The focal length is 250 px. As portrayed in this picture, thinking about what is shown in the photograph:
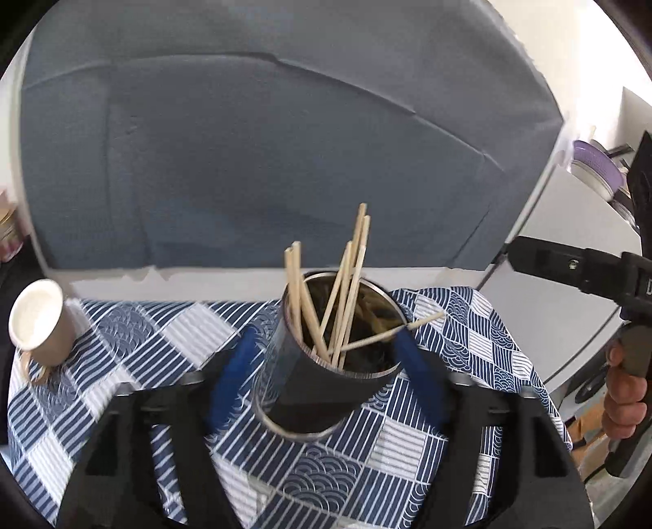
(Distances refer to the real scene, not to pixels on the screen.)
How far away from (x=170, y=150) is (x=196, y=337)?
23.4 cm

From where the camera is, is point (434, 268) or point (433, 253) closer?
point (433, 253)

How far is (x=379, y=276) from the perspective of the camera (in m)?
0.525

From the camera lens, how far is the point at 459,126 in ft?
1.102

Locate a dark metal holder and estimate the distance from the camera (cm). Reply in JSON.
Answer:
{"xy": [322, 391], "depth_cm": 15.4}

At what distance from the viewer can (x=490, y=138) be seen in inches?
14.59

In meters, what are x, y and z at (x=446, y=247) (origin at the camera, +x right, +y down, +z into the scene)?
(0.303, -0.046, 0.569)

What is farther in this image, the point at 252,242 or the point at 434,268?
the point at 434,268

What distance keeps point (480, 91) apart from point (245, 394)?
0.581 metres

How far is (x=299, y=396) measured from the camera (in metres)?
0.168

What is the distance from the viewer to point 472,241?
59.7cm

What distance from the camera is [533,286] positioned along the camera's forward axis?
0.618 meters

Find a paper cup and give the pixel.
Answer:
(39,326)

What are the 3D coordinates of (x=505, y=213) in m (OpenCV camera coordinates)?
(0.513, -0.150, 0.565)

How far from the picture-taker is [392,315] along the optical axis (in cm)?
20.5

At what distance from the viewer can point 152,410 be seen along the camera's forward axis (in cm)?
5.9

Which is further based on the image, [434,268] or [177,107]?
[434,268]

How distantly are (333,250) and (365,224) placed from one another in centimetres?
24.4

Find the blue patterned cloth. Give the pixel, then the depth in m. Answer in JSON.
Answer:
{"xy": [367, 468], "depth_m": 0.216}

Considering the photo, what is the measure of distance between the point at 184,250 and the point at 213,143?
0.167m
